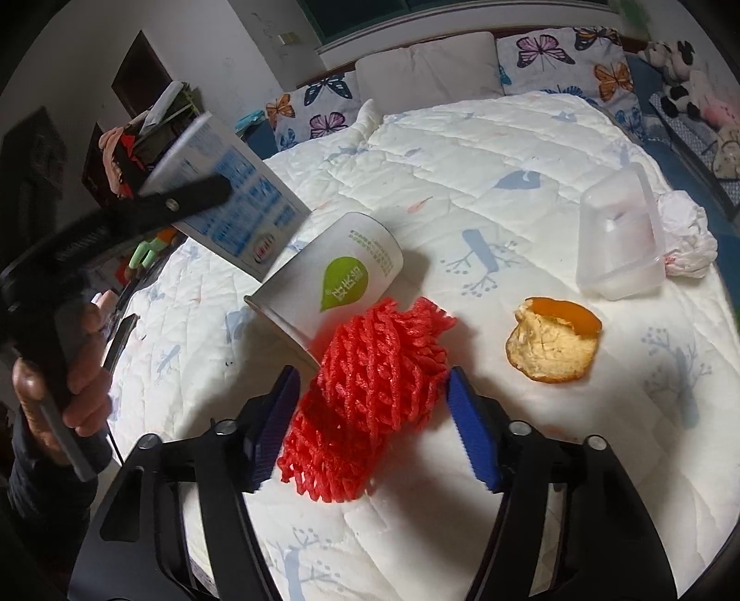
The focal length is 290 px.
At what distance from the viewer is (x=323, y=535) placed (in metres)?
0.106

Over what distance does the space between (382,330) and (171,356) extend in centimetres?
28.1

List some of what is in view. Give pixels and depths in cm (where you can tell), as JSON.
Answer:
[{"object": "paper cup", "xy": [333, 277], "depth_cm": 14.4}, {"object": "red foam net", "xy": [370, 397]}]

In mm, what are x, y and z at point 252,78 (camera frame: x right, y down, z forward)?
(-685, -1260, 1169)

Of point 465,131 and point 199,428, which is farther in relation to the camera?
point 465,131

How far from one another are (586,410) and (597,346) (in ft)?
0.114

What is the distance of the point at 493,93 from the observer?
746mm

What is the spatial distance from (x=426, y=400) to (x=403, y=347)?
0.024 meters

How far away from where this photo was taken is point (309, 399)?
0.118 metres

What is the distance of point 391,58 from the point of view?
820 mm

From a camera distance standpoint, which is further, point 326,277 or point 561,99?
point 561,99

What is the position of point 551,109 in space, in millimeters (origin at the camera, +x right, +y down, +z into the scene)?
(258, -272, 283)

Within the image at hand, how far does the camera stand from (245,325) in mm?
236

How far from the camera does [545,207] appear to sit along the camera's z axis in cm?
18.1

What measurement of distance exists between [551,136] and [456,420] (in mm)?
321

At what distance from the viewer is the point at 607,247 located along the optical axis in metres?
0.139

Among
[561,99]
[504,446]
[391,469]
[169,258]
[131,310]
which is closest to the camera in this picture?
[504,446]

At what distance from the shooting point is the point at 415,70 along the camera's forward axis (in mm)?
800
